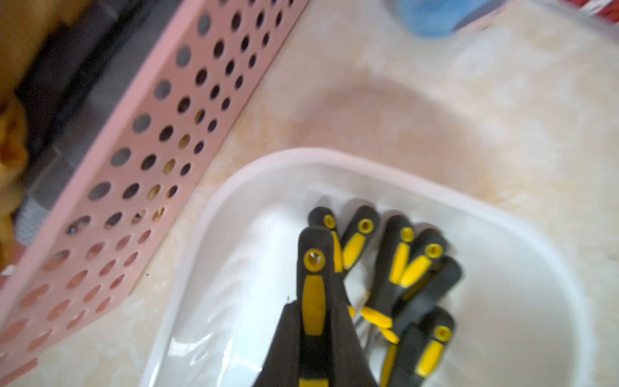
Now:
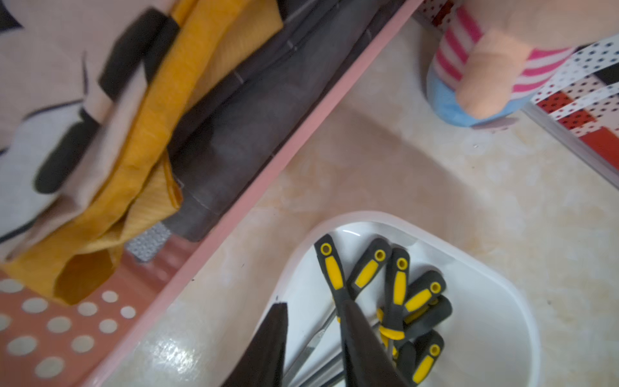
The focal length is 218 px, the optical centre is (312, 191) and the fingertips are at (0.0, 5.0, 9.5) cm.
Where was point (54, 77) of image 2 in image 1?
out of view
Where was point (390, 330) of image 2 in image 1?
[378, 314]
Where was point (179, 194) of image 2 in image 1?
[12, 150]
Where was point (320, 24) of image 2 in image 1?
out of view
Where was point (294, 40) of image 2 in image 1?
out of view
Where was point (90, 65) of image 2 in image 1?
out of view
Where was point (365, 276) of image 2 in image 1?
[350, 255]
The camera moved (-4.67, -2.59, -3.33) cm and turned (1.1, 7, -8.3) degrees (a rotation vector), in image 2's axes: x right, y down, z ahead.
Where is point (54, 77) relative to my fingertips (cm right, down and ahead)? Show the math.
Same point in image 1: out of view, so can't triangulate
Depth by eye: about 8.0 cm
Right of the camera: about -9.5 cm
Down from the camera: about -3.9 cm
From the fingertips = (right, down, depth) - fingertips = (-9.5, -3.9, 8.0) - (0.0, 5.0, 9.5) = (-9.5, -8.9, -1.5) cm
Between the fingers? no
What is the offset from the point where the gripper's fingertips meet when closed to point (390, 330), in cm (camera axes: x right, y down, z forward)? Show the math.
Same point in image 1: (378, 314)
Lens distortion: small
Corrected for the turn = (378, 314) rotated by (-1.1, -7, 8.3) degrees = (332, 323)
Shift in x = 332 - 390 = -58 px
Pixels from centre = 332 - 312 = 20 px
Depth = (focal length * move right - pixels from centre * move ahead) / shift = (218 * (-4.67) - 20 * (-3.33)) / (-58) = (-1018.06 - (-66.6)) / (-58) = -951.46 / (-58) = 16.4 cm
Right of the camera: about 5.8 cm
Down from the camera: about 9.9 cm
From the fingertips = (right, down, depth) - fingertips = (5.8, 9.9, 16.4) - (0.0, 5.0, 9.5) = (5.8, 4.9, 6.9) cm
Between the fingers? no
